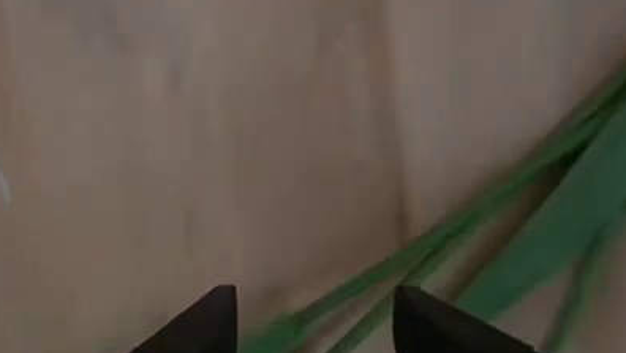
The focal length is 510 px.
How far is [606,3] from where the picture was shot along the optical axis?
144 millimetres

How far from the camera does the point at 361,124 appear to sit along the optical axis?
137mm

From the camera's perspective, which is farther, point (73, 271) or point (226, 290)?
point (73, 271)

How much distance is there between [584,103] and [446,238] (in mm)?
51

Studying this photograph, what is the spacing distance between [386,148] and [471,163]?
0.02 metres

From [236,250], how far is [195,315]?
0.164ft

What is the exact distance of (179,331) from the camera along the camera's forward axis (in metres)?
0.08

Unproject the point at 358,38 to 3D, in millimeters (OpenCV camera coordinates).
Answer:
(11, -34, 135)

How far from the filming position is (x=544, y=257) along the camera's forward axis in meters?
0.14

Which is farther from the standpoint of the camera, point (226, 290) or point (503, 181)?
point (503, 181)

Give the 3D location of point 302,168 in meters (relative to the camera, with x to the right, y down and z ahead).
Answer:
(-0.003, -0.002, 0.135)

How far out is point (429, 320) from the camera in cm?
8.7

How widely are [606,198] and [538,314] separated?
36 millimetres

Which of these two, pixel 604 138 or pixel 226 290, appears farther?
pixel 604 138

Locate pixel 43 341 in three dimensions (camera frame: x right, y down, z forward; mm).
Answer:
(-72, 44, 128)

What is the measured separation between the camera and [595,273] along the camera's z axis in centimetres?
14.9

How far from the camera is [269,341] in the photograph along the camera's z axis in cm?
13.5

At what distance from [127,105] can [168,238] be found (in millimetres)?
35

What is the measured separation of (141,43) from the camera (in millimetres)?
126

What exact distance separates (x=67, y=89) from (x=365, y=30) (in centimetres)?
7.6

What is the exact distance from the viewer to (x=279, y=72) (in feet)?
0.43
